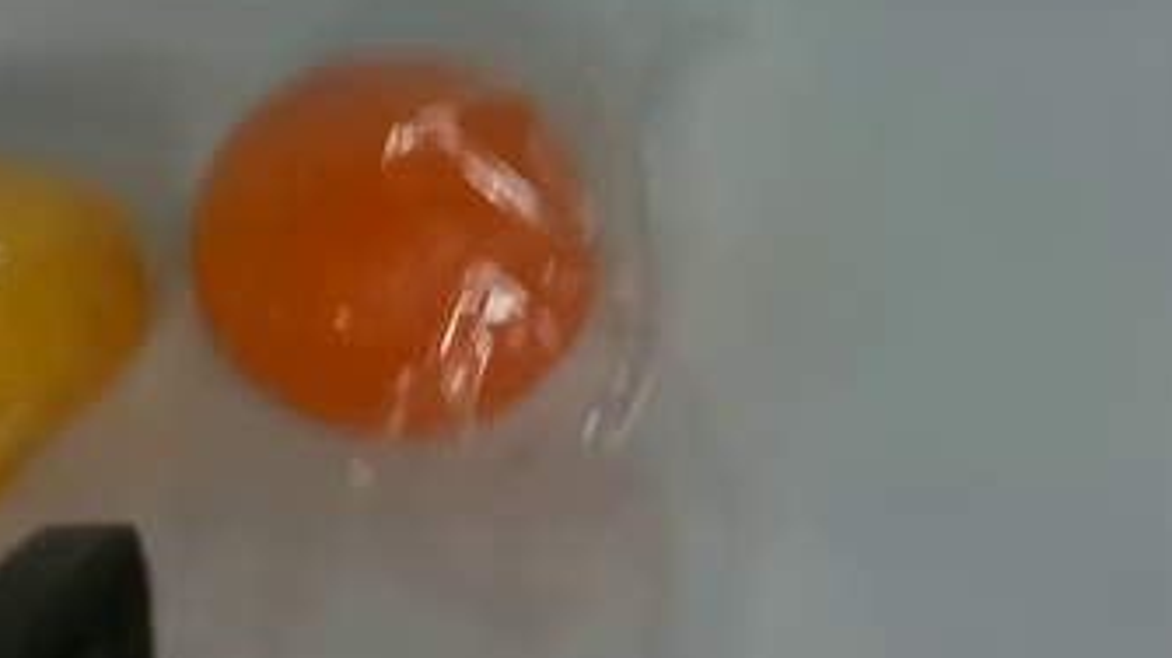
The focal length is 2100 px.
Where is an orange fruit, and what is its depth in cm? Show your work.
Position in the image: (390, 246)
Edges: (194, 248), (599, 248)
Span in pixels = 599 - 194 = 405 px
Physical span ≈ 7.9 cm
Distance = focal length × physical span / span in pixels = 2100 × 7.9 / 405 = 41.0 cm
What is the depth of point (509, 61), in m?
0.481
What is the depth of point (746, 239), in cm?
45.0
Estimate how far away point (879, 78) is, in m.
0.463
